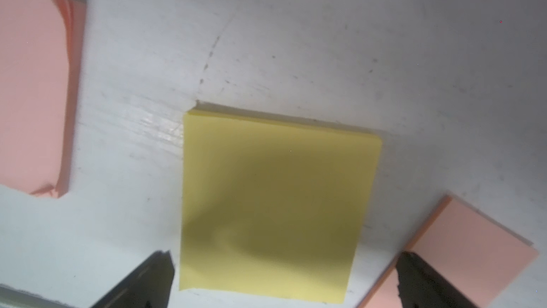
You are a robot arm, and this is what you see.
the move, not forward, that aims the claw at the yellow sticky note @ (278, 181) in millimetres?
left: 1 millimetre, up: 26 millimetres
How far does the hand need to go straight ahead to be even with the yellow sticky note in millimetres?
approx. 16 millimetres
